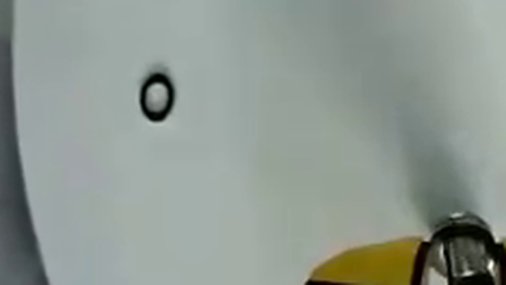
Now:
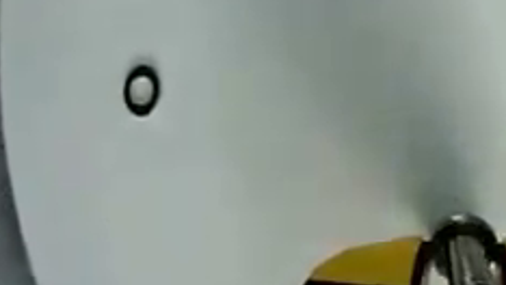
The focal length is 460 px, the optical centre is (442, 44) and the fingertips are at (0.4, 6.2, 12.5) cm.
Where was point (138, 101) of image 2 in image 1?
[154, 107]
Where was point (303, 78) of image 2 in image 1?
[313, 87]
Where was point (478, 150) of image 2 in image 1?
[477, 151]
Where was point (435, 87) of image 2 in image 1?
[438, 92]
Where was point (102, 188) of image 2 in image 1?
[116, 190]
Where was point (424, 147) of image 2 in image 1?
[425, 150]
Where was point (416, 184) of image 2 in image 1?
[416, 186]
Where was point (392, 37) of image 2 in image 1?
[397, 49]
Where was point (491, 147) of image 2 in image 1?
[489, 149]
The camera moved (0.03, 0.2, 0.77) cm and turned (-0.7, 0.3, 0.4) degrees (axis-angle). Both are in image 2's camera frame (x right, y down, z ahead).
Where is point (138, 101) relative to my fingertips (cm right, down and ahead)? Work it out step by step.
In image 1: (154, 107)
Lens distortion: too large to triangulate
Estimated depth ≈ 14.3 cm
Right of the camera ≈ -11.3 cm
Down from the camera ≈ 2.1 cm
From the fingertips = (right, down, depth) - fingertips = (-11.3, 2.1, 14.3) - (0.4, 6.2, 12.5) = (-11.7, -4.1, 1.8) cm
Would the fingertips close on that exact spot? no
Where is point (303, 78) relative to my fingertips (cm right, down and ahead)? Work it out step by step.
In image 1: (313, 87)
Lens distortion: small
With the camera's turn undone = (313, 87) rotated by (0.7, -0.3, -0.4) degrees = (311, 82)
Shift in x = 311 - 303 = 8 px, too small to triangulate
Estimated depth ≈ 14.5 cm
Right of the camera = (x - centre x) × depth / focal length = (303 - 442) × 14.5 / 460 = -4.4 cm
Down from the camera = (y - centre y) × depth / focal length = (78 - 44) × 14.5 / 460 = 1.1 cm
From the fingertips = (right, down, depth) - fingertips = (-4.4, 1.1, 14.5) - (0.4, 6.2, 12.5) = (-4.8, -5.1, 2.0) cm
Would the fingertips close on that exact spot? no
